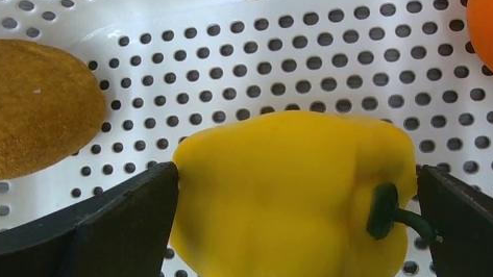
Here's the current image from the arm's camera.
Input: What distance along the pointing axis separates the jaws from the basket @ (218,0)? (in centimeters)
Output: 9.2 cm.
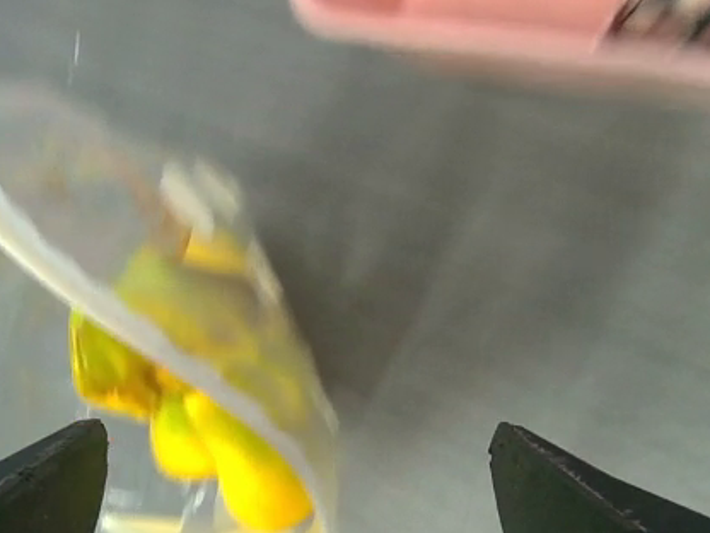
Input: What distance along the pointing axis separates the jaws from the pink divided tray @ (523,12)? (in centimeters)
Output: 21.0 cm.
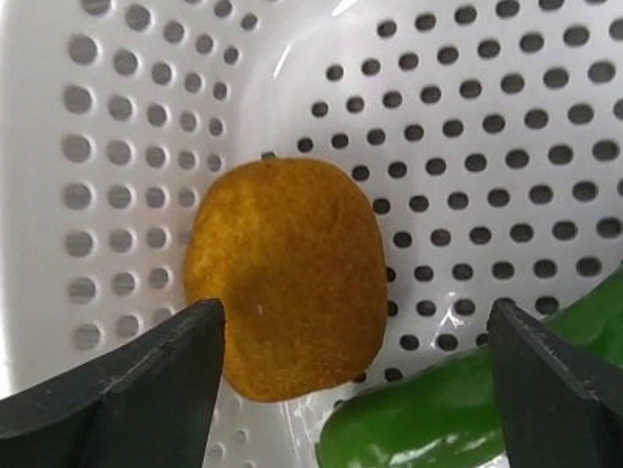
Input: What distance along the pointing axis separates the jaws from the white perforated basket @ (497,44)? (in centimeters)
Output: 7.6 cm.
